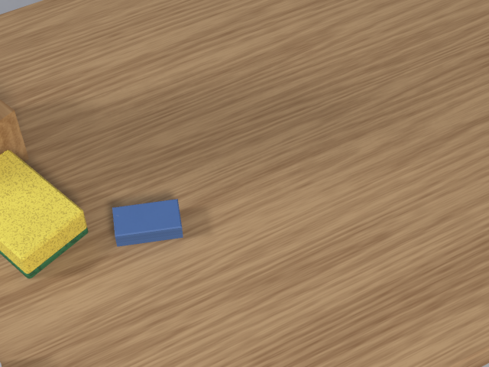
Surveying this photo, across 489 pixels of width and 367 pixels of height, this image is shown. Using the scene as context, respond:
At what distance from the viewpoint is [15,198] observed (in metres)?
0.708

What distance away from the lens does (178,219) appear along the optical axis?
71.1 cm

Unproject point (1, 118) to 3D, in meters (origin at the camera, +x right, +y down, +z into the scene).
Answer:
(-0.189, -0.051, 0.718)

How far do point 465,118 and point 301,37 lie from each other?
170 mm

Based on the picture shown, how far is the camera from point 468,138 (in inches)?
30.70

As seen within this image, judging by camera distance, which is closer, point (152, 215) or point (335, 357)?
point (335, 357)

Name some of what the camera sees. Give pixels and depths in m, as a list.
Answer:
- sponge (34, 217): 0.697 m

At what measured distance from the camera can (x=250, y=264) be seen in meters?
0.704

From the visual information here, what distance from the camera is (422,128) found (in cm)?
78.7

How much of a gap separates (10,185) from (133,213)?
9.8cm

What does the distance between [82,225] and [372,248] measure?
0.733 feet

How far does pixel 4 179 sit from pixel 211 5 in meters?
0.281

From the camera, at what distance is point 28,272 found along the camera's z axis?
690mm

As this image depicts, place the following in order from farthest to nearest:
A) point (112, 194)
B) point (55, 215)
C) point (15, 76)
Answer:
point (15, 76) > point (112, 194) > point (55, 215)

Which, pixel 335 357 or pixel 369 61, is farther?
pixel 369 61

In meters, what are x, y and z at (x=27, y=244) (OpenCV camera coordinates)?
(-0.159, 0.045, 0.682)

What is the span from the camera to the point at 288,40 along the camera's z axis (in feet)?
2.804

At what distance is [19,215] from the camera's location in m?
0.698
